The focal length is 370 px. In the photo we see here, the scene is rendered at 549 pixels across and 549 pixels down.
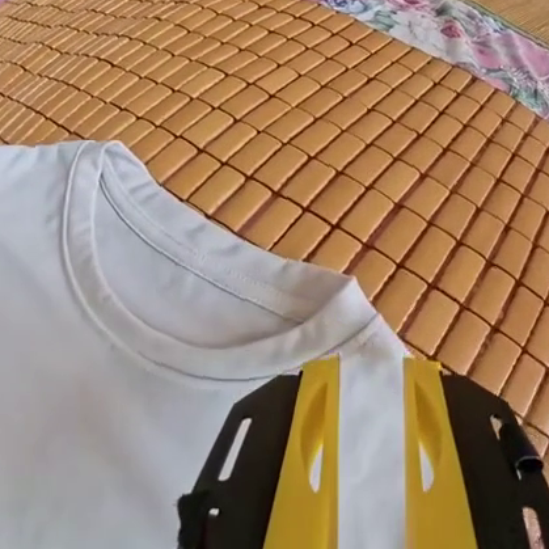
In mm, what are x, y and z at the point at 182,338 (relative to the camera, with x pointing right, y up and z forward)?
(-46, -30, 181)

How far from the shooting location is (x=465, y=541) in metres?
0.047

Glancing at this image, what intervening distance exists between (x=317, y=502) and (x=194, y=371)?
118mm

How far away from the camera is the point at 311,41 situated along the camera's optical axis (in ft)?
0.981

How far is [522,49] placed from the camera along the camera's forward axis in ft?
0.975

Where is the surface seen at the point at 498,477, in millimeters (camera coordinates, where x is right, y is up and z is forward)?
(46, -41, 58)

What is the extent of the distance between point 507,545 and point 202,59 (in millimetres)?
370

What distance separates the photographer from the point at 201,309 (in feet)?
0.611

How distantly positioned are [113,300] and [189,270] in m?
0.045

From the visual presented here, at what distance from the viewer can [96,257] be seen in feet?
0.681

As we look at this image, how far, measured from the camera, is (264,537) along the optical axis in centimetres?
5.8

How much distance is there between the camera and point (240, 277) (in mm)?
192

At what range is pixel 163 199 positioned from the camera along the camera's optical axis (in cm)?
22.5

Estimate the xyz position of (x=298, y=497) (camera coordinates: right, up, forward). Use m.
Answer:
(0.003, -0.044, 0.065)

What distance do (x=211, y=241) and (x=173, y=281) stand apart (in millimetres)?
29

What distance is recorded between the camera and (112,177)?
0.775 feet
